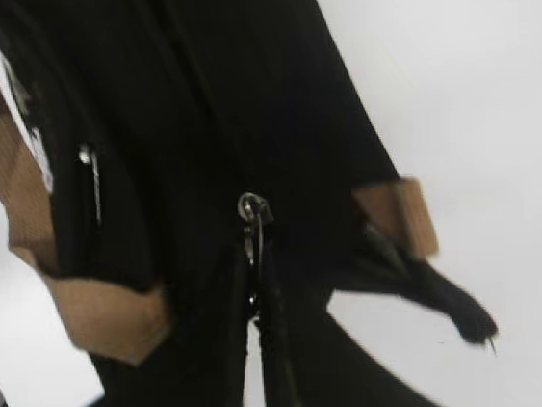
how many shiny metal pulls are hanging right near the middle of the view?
just one
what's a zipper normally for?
opening and closing fabric
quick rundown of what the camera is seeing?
A blurry close-up of a black fabric item with metal zip pulls and some brown parts, against a whitish background.
Find the depth of the zipper at 258,260. In inches, please. Round it. Say it as you would aloud.
four inches
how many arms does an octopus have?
eight
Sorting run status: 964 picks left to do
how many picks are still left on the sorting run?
964 picks
